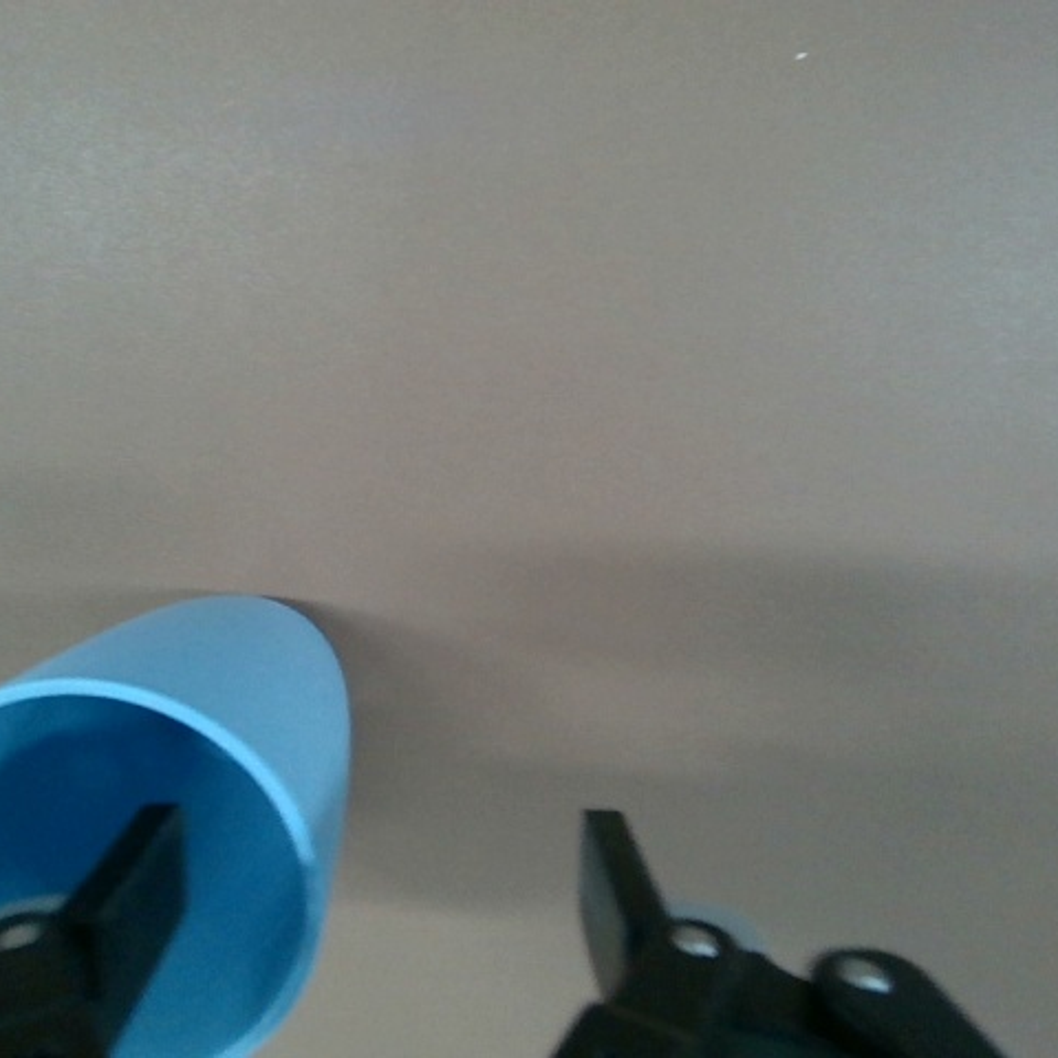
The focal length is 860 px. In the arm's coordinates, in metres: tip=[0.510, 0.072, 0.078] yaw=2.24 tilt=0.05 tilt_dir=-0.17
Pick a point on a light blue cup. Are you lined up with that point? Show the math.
Light blue cup: at (206, 704)
Where the gripper would land: (414, 695)
Offset right in the image ≈ -0.031 m
Offset up in the image ≈ 0.032 m
Image right, in the arm's axes = (cos(yaw), sin(yaw)) = (cos(2.24), sin(2.24)) = (-0.620, 0.784)
Image up, in the arm's axes = (-sin(yaw), cos(yaw)) = (-0.784, -0.620)
Move = offset right × image right + offset up × image up = -0.031 × (-0.620, 0.784) + 0.032 × (-0.784, -0.620) = (-0.006, -0.044) m
Goal = tip + move = (0.510, 0.072) + (-0.006, -0.044) = (0.504, 0.028) m
Length of the move = √((-0.006)² + (-0.044)²) = 0.044 m
Lined up (within 0.02 m)? 0.044 ≥ 0.02, so no
